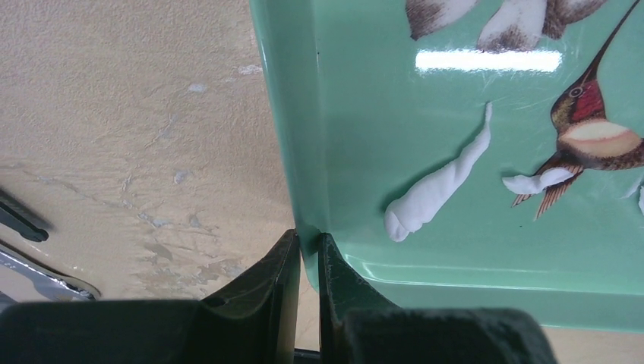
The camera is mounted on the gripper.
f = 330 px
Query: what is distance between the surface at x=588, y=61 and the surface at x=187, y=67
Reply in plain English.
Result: Close to 12.2 cm.
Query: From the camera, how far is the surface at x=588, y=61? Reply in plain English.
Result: Maybe 9.2 cm.
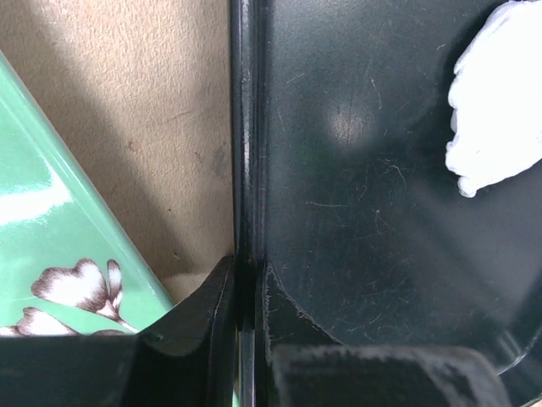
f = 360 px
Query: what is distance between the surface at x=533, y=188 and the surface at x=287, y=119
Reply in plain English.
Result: Close to 13.3 cm.
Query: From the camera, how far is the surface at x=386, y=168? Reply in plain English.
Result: Maybe 14.5 cm.
